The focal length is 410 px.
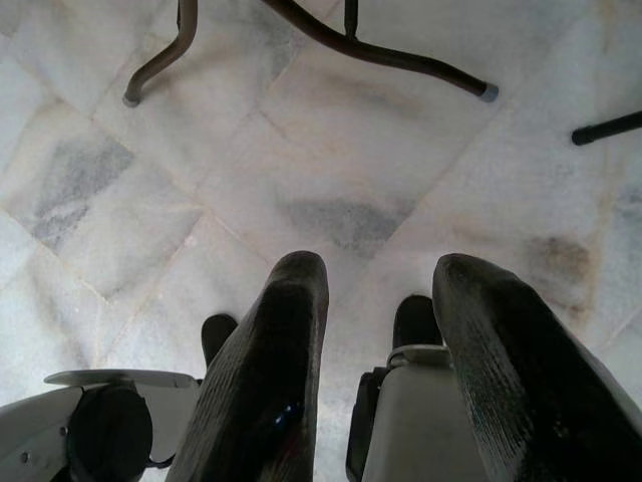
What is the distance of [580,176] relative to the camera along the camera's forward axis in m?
0.595

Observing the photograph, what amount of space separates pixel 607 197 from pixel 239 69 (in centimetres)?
62.5

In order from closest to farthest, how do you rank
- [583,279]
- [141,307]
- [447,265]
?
[447,265], [583,279], [141,307]

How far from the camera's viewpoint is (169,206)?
0.719 metres

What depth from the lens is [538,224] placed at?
60.1 cm

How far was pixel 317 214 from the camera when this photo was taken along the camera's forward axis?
2.177 feet

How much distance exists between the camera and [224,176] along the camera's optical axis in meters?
0.702

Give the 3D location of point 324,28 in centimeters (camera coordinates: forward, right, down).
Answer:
(49.7, 0.5, -26.0)

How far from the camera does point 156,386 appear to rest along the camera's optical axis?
0.400 meters

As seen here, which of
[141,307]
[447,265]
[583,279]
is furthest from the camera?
[141,307]

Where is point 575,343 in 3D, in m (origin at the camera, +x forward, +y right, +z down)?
(0.063, 0.040, 0.016)

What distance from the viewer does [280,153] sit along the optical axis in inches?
26.95

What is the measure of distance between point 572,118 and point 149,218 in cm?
71.1

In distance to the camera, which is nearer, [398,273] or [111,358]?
[398,273]

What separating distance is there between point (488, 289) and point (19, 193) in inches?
37.94

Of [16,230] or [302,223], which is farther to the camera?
[16,230]

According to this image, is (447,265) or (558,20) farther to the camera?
(558,20)

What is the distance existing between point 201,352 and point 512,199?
55.7cm

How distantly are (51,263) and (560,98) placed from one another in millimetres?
925

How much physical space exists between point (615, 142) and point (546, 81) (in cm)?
13.4

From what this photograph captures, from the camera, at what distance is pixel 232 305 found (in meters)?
0.677

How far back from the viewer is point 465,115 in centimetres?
63.1

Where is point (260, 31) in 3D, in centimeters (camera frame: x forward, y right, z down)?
(71.1, -10.6, -36.7)
